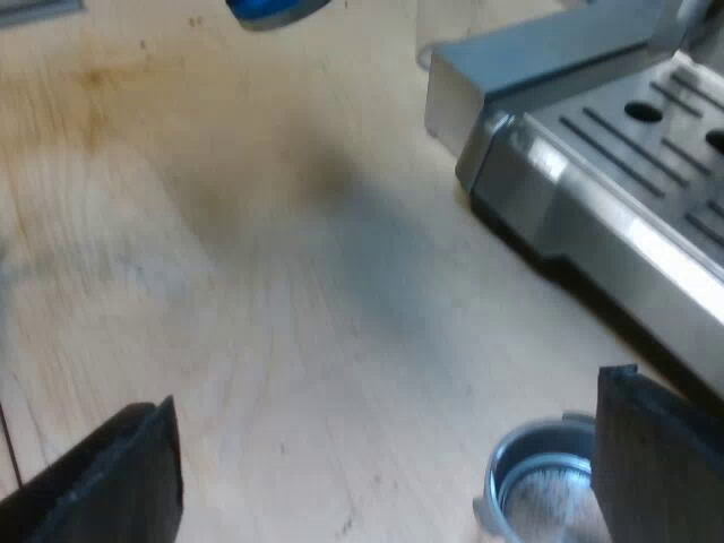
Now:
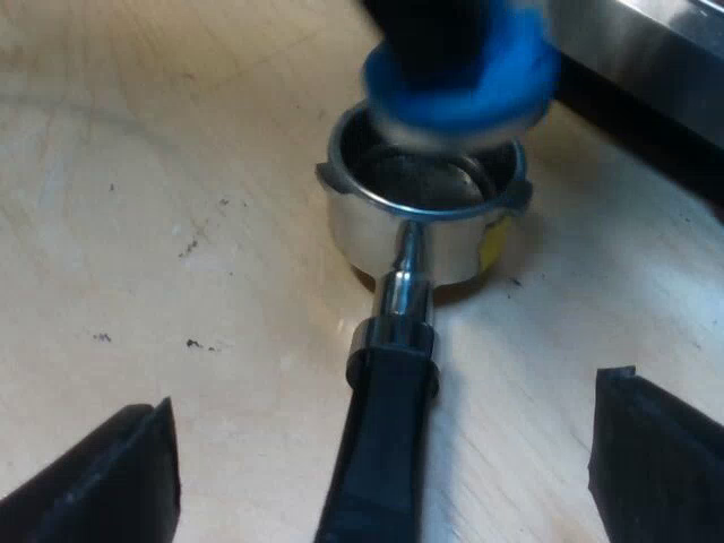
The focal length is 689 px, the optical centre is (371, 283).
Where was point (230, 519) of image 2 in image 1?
out of view
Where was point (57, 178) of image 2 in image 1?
[236, 432]
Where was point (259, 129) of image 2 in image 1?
[412, 400]
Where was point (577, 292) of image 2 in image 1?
out of view
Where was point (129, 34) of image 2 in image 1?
[305, 282]
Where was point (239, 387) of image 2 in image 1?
out of view
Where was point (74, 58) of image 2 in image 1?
[257, 303]
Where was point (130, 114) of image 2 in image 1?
[301, 370]
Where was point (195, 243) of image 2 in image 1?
[349, 523]
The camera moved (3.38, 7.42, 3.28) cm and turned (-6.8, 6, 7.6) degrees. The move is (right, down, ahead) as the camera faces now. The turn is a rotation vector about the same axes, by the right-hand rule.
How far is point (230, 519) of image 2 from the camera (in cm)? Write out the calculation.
Match in image 1: out of view, so can't triangulate
Depth ≈ 18.1 cm
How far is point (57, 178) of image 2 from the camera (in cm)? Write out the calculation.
Match in image 1: (236, 432)
Lens distortion: small
Corrected for the turn = (236, 432) rotated by (6.8, -6, -7.6) degrees = (179, 372)
Shift in y = 372 − 178 = 194 px
Pixels from centre = 372 − 283 = 89 px
Depth = (focal length × move down − pixels from centre × move ahead) ÷ shift = (689 × 7.42 − 89 × 3.28) ÷ 194 = (5112.38 − 291.92) ÷ 194 = 4820.46 ÷ 194 = 24.8 cm
